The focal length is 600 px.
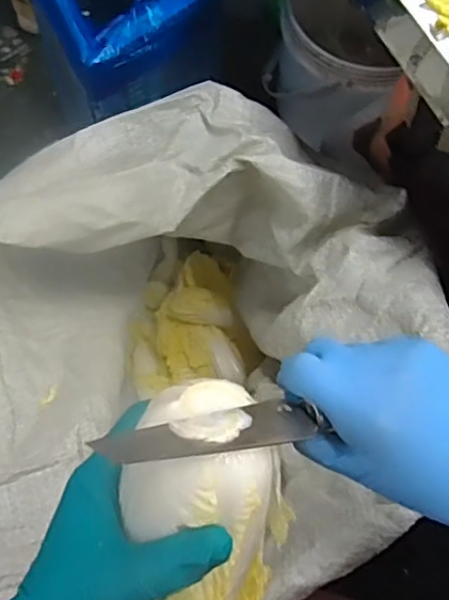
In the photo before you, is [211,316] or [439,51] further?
[211,316]

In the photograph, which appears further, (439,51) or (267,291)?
(267,291)

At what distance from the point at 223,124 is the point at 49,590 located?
19.45 inches

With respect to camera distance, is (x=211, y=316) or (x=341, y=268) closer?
(x=341, y=268)

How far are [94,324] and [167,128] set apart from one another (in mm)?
236

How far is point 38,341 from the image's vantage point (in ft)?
2.054

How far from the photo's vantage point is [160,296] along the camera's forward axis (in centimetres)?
97.1

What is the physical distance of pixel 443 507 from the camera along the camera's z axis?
12.19 inches

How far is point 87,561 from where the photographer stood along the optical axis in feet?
1.002

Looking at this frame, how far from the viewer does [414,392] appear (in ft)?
0.994

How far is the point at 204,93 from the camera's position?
67.4cm

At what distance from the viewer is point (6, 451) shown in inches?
21.19

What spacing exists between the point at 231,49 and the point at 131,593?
3.604 feet

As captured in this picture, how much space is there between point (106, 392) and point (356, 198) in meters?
0.323

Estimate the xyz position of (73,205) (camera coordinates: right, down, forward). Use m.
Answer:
(-0.159, -0.100, 0.620)

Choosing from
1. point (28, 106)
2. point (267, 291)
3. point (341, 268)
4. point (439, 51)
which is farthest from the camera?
point (28, 106)

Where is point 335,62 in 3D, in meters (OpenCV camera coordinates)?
(0.163, -0.346, 0.839)

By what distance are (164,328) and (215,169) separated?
1.122ft

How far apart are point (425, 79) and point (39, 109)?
3.771 ft

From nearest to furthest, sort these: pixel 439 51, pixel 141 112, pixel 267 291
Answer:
1. pixel 439 51
2. pixel 141 112
3. pixel 267 291

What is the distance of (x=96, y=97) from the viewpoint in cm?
81.5

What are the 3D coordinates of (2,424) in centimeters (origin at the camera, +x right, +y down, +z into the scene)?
(-19.4, 10.4, 54.8)

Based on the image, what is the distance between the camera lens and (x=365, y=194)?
64.1 cm
